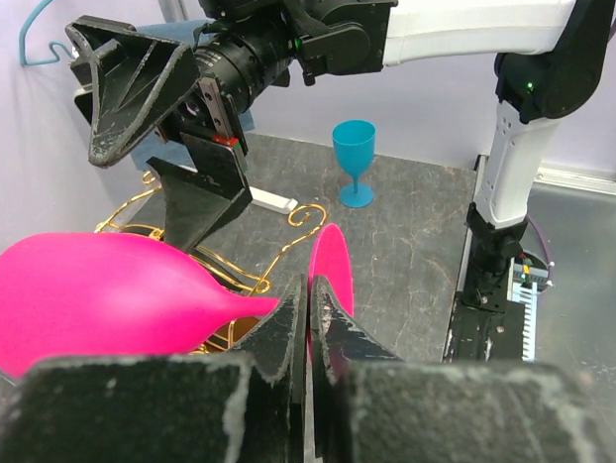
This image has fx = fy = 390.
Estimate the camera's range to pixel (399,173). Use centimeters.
roughly 88.7 centimeters
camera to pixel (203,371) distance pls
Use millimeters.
roughly 37 millimeters
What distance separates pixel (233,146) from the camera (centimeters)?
roughly 26.9 centimeters
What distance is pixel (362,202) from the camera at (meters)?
roughly 0.831 meters
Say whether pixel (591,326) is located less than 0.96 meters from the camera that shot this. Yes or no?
yes
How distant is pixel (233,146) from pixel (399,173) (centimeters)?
roughly 67.6 centimeters
